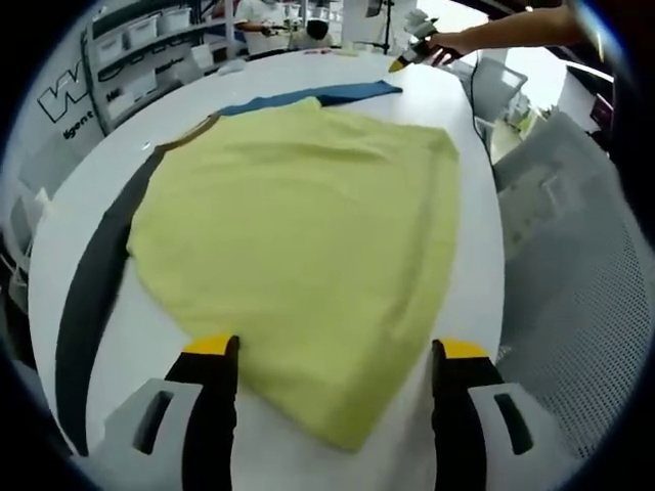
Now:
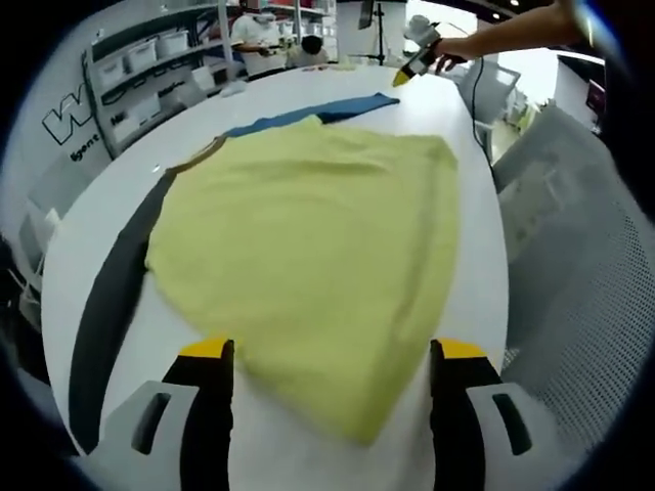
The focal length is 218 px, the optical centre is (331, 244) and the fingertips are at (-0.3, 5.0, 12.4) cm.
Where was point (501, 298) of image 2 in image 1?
[497, 297]
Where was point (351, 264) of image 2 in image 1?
[345, 256]
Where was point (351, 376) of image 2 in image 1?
[340, 376]
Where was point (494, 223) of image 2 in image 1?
[493, 220]
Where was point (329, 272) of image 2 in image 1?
[321, 264]
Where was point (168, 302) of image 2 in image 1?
[149, 291]
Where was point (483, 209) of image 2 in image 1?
[483, 205]
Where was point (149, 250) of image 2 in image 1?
[132, 233]
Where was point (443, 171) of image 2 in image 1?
[444, 163]
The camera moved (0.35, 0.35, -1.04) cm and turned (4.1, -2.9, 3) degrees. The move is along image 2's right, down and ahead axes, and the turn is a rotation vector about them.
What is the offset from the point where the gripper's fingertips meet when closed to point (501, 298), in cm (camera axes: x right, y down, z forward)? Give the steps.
In image 1: (497, 297)
Lens distortion: noticeable, but triangulation still works here
Without the rotation = (497, 297) rotated by (-4.1, 2.9, -3) degrees = (522, 307)
Parallax in x = 522 − 501 = 21 px
Pixels from centre = 522 − 331 = 191 px
Depth = (focal length × move right − pixels from centre × move ahead) / parallax = (218 × 0.35 − 191 × (-1.04)) / 21 = (76.3 − (-198.64)) / 21 = 274.94 / 21 = 13.1 cm
Right of the camera ≈ 13.6 cm
Down from the camera ≈ 4.3 cm
From the fingertips = (right, down, depth) − fingertips = (13.6, 4.3, 13.1) − (-0.3, 5.0, 12.4) = (13.9, -0.7, 0.7) cm
Would the fingertips close on that exact spot? no
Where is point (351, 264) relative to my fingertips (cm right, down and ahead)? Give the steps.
In image 1: (345, 256)
Lens distortion: small
Without the rotation = (345, 256) rotated by (-4.1, 2.9, -3) degrees = (357, 271)
Parallax in y = 271 − 264 = 7 px, too small to triangulate
Estimated depth ≈ 15.8 cm
Right of the camera = (x − centre x) × depth / focal length = (351 − 331) × 15.8 / 218 = 1.4 cm
Down from the camera = (y − centre y) × depth / focal length = (264 − 244) × 15.8 / 218 = 1.4 cm
From the fingertips = (right, down, depth) − fingertips = (1.4, 1.4, 15.8) − (-0.3, 5.0, 12.4) = (1.7, -3.6, 3.4) cm
Would the fingertips close on that exact spot? no
